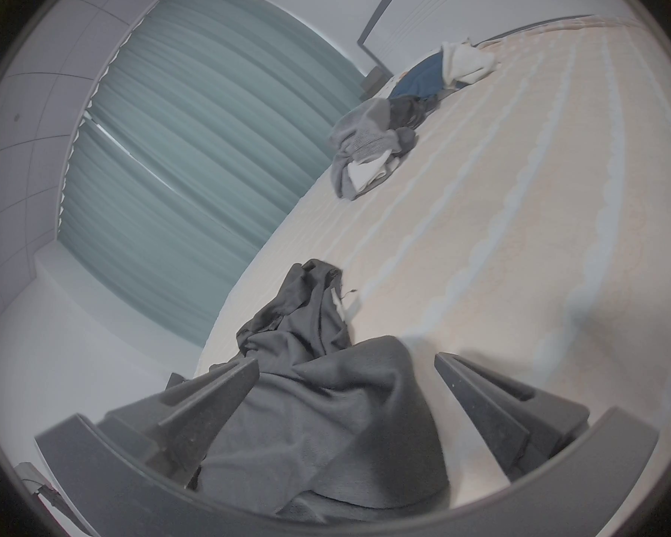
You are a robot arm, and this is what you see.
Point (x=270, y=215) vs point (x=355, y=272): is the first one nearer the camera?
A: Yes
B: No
B: No
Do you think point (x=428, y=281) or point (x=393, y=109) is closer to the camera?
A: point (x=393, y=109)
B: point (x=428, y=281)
B: point (x=428, y=281)
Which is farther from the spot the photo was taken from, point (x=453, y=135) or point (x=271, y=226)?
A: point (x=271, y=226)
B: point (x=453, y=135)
A: point (x=271, y=226)
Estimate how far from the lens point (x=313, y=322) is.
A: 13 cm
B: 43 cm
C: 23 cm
C: 23 cm
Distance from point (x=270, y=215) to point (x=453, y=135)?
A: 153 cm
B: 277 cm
A: 153 cm
